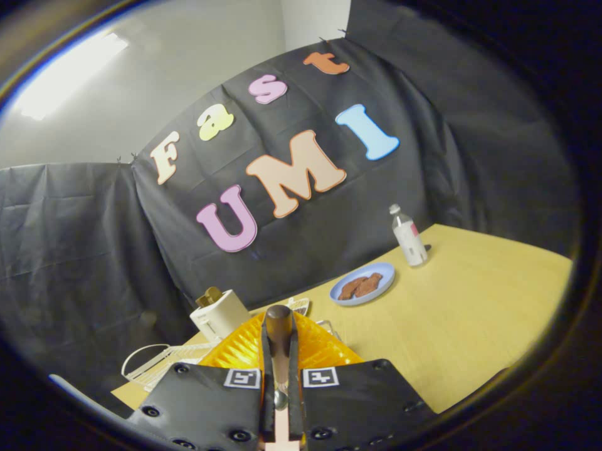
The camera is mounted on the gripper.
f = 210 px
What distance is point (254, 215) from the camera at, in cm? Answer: ~92.9 cm.
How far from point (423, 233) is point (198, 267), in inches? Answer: ~43.8 in.
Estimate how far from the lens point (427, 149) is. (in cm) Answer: ~67.8 cm.
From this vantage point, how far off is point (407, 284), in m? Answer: ~0.437 m.
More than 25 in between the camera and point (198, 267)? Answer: Yes.
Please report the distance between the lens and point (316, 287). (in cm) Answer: ~74.0 cm.
